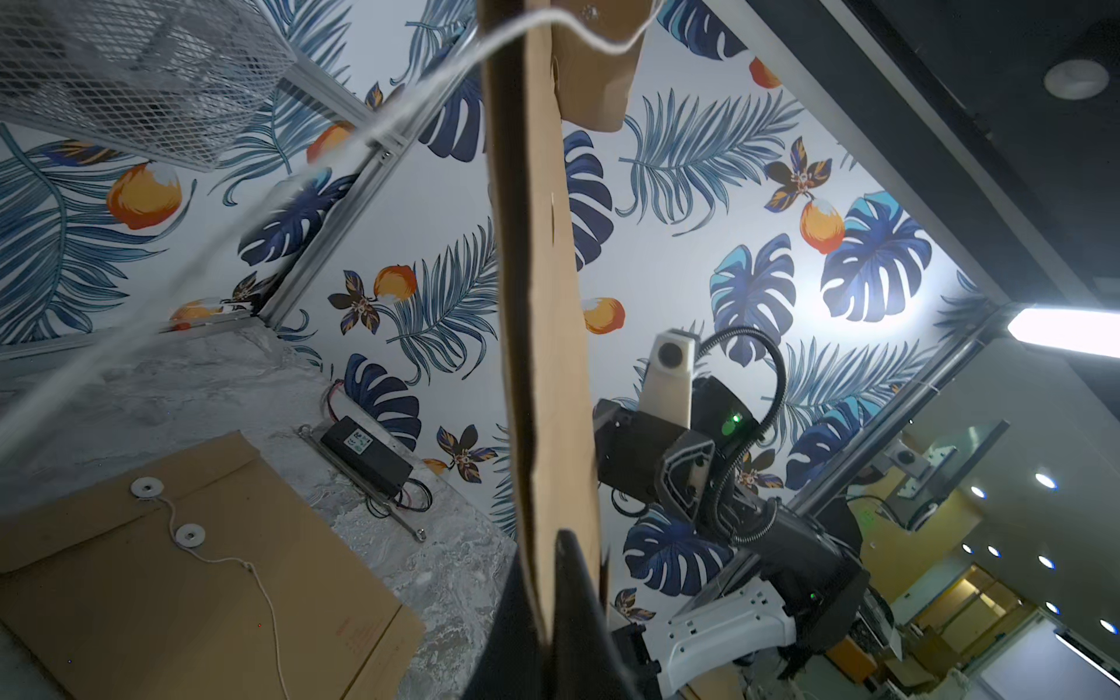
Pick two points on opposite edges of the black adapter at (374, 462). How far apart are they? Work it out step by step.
Actual span ≈ 13.7 cm
Opposite edges: (330, 427), (402, 484)
Span in the image = √((402 - 330)² + (484 - 427)²) = 92 px
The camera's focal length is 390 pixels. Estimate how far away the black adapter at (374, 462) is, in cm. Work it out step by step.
Distance = focal length · actual span / span in the image = 390 · 13.7 / 92 = 58.1 cm
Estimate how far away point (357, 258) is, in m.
0.774
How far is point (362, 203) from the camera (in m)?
0.742
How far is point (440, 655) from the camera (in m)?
0.485
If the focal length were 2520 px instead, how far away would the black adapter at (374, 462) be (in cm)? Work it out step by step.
Distance = focal length · actual span / span in the image = 2520 · 13.7 / 92 = 375.3 cm
